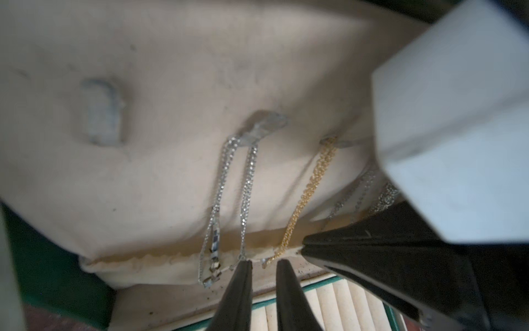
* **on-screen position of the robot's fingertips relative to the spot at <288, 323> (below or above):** above
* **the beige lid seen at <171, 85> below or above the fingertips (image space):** above
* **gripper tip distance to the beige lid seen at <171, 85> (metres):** 0.087
